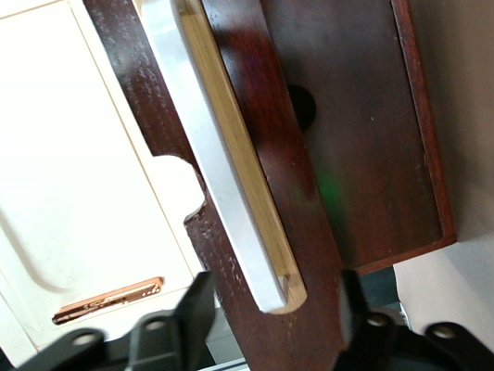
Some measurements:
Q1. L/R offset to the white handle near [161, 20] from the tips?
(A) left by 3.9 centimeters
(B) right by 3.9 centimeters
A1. (A)

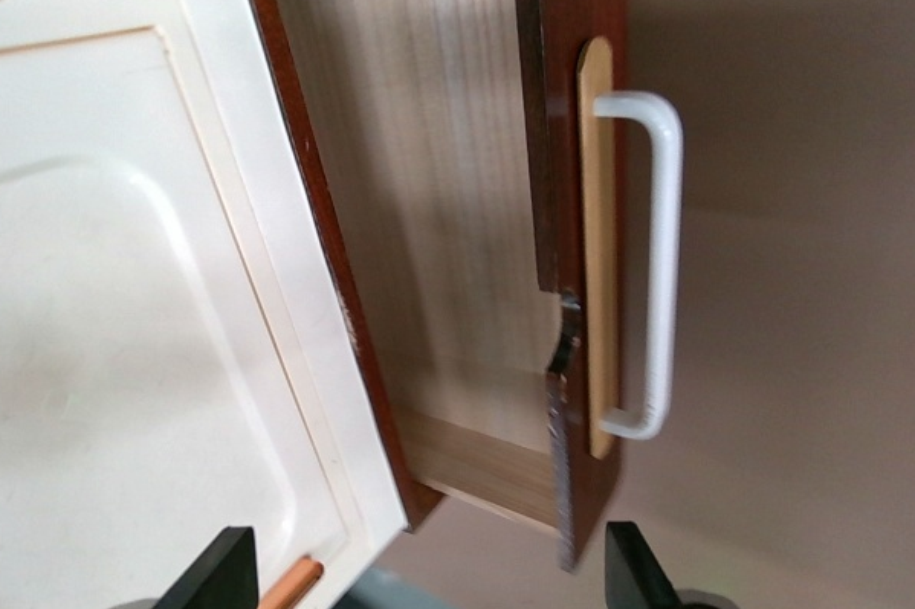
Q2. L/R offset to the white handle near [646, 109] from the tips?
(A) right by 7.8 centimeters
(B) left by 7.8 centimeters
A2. (A)

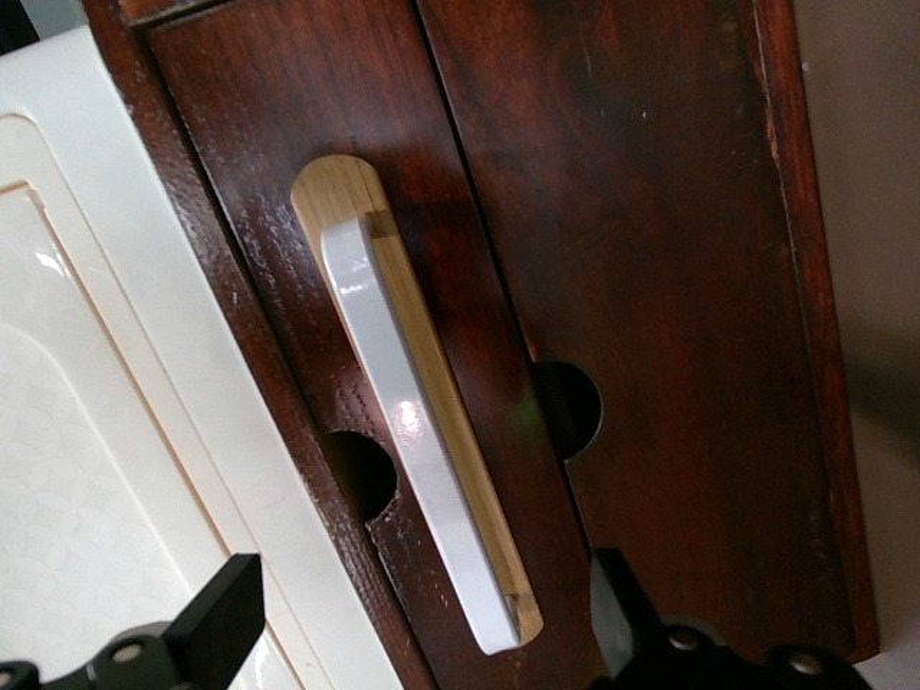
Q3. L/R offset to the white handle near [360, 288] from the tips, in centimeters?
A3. left by 1.8 centimeters

